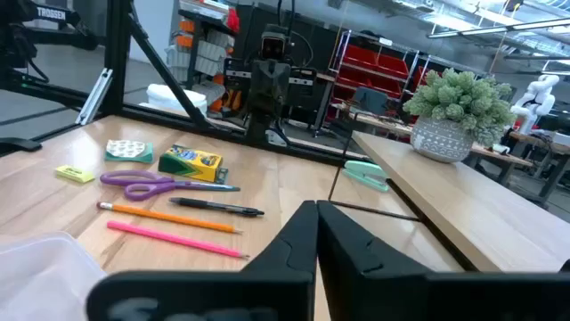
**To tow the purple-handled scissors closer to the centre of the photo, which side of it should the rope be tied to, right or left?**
Right

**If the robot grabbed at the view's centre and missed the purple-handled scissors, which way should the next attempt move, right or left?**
Left

